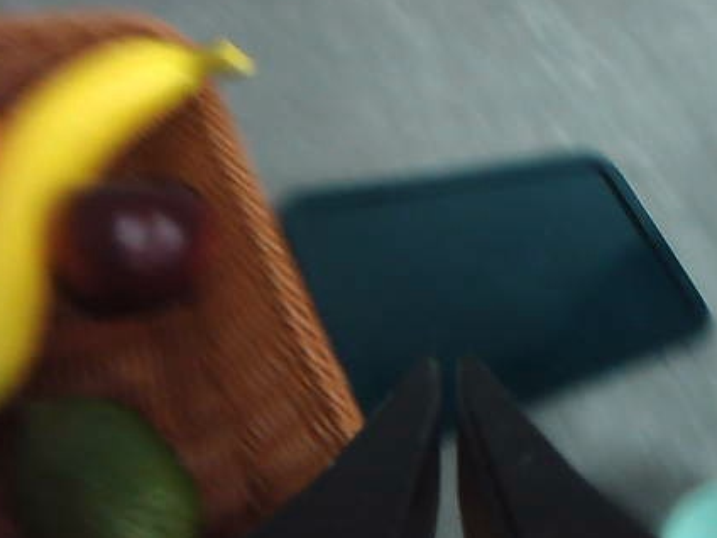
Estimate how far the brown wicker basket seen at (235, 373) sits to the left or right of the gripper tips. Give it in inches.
Left by 3.9 in.
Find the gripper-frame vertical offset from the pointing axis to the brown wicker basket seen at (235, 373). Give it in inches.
Down by 5.1 in.
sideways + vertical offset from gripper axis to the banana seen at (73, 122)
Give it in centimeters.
Left by 17.3 cm, down by 2.2 cm.
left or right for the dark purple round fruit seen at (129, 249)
Left.
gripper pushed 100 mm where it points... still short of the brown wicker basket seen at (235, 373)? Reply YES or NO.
YES.
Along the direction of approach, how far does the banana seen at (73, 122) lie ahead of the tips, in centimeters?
23.8 cm.
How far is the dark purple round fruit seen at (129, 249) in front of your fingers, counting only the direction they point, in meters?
0.190 m.
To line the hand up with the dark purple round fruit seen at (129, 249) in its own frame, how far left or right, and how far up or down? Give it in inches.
Left by 5.3 in, down by 2.5 in.
